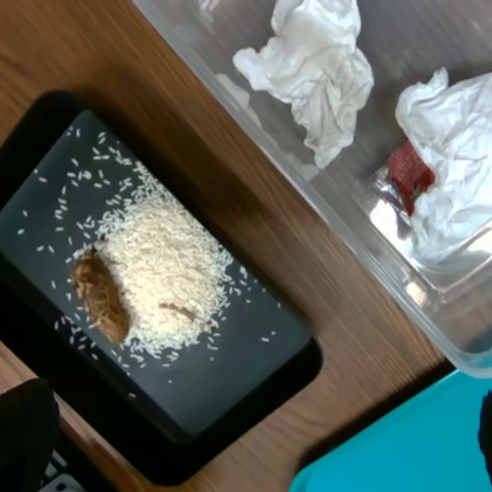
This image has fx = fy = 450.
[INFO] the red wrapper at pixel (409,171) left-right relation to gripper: right
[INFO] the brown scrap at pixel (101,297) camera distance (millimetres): 344
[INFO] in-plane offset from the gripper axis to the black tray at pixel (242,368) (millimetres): 23 to the left; 177 down
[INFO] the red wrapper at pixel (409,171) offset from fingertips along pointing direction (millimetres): 197
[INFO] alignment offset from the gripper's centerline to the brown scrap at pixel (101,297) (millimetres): 132 to the left; 114 down
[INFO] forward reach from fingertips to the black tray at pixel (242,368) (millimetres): 212
